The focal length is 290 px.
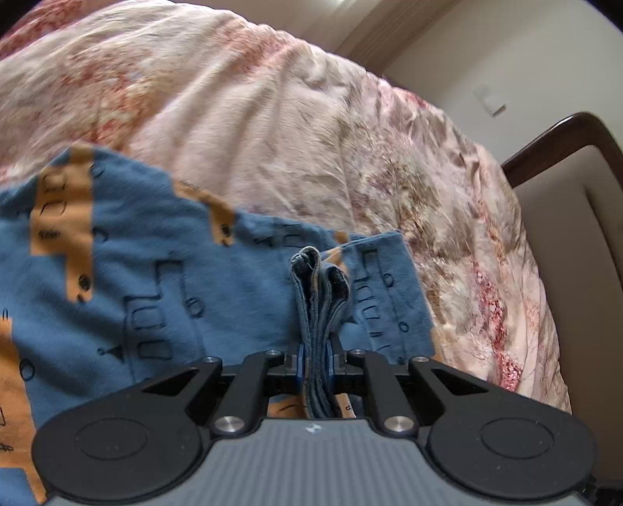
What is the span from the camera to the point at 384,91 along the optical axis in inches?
16.40

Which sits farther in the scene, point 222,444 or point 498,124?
point 498,124

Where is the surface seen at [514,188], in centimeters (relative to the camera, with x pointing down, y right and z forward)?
(-29.1, 68.9, 82.2)

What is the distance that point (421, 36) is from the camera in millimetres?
1176

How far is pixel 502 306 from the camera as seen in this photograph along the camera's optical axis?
39.8 cm

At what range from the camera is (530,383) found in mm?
374

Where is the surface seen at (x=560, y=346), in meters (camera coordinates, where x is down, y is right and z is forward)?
(0.242, 0.793, 0.681)

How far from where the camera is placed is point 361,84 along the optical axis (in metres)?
0.38

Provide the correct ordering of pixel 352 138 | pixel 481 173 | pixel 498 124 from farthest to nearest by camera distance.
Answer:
pixel 498 124
pixel 481 173
pixel 352 138

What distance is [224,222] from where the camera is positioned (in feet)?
0.57

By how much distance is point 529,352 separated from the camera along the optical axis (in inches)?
17.01

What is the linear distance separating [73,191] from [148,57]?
147mm

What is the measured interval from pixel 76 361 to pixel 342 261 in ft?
0.56

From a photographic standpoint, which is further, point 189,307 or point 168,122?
point 168,122

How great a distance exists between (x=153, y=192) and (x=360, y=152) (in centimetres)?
23.6

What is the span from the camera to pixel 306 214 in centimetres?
22.8

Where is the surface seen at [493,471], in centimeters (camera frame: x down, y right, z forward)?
(4.1, 3.6, 4.1)

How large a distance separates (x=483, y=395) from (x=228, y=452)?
65 mm

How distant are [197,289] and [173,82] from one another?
17.4 cm

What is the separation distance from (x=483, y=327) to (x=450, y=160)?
0.31m

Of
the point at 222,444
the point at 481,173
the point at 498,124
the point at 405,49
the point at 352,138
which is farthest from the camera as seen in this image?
the point at 405,49

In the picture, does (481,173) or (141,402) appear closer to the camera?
(141,402)

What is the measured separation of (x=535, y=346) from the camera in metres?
0.44
